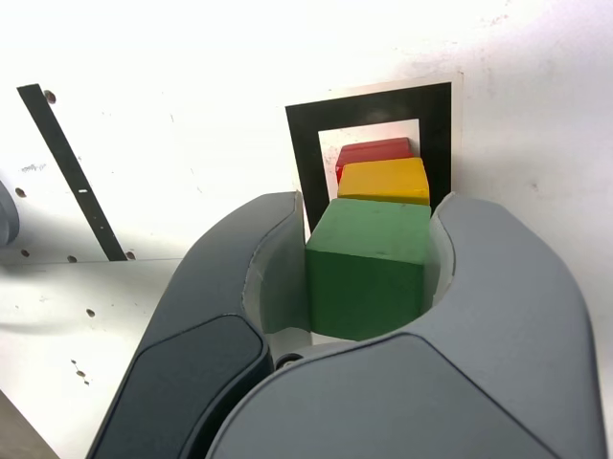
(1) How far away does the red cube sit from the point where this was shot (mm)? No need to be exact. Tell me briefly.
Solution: Its depth is about 217 millimeters.
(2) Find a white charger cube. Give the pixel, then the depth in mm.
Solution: This photo doesn't show any white charger cube.
